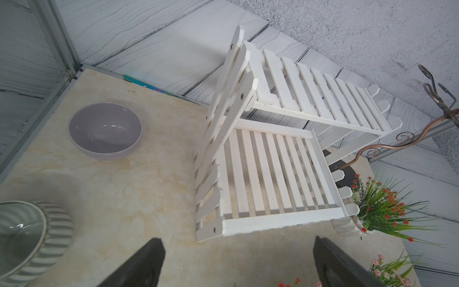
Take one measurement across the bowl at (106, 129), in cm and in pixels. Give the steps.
Real size ≈ 11.5 cm
Edges: (105, 102), (105, 159)
Size in pixels = 159 - 102 = 57 px
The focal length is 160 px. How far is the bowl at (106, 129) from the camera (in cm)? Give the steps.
Depth = focal length * real size / size in pixels = 160 * 11.5 / 57 = 32.3 cm
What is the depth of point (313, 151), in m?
0.402
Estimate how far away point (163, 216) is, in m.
0.330
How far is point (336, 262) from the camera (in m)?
0.072
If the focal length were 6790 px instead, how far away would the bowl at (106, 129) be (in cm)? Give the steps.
Depth = focal length * real size / size in pixels = 6790 * 11.5 / 57 = 1369.9 cm
